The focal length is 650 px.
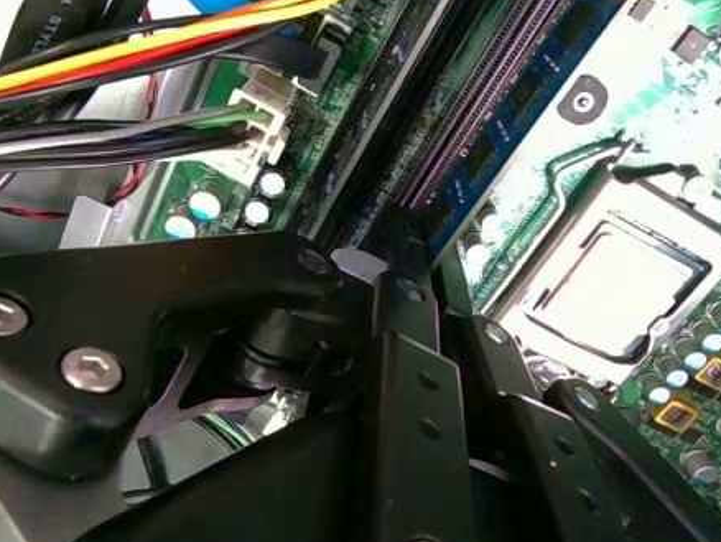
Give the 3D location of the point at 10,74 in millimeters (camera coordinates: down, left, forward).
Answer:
(-31, 56, 105)

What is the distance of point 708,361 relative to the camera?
7.26 inches

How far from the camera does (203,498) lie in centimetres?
7.0

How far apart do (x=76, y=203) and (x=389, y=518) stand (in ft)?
0.47

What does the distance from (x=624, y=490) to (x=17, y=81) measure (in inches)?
4.70

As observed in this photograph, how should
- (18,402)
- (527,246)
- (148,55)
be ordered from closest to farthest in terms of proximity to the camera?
(18,402) → (148,55) → (527,246)

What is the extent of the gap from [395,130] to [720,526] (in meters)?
0.10

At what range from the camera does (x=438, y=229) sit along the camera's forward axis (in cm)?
15.6

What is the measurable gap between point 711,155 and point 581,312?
0.167 ft

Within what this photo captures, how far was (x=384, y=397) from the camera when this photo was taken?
8.9 cm

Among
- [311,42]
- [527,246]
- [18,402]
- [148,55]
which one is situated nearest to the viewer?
[18,402]

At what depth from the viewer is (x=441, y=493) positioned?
0.08m

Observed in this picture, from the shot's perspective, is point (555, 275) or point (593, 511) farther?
point (555, 275)

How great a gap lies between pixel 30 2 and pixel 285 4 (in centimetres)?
3.9

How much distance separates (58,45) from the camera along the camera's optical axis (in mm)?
103

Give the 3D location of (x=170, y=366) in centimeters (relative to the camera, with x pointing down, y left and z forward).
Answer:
(1.5, 2.9, 9.9)

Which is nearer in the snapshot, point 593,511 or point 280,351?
point 593,511

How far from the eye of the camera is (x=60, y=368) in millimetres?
73

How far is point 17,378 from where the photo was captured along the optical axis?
0.07 meters

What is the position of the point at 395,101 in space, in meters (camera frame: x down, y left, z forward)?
(-0.039, -0.008, 0.150)

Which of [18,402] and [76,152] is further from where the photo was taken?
[76,152]

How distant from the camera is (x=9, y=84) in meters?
0.11

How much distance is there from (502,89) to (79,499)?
0.12 m
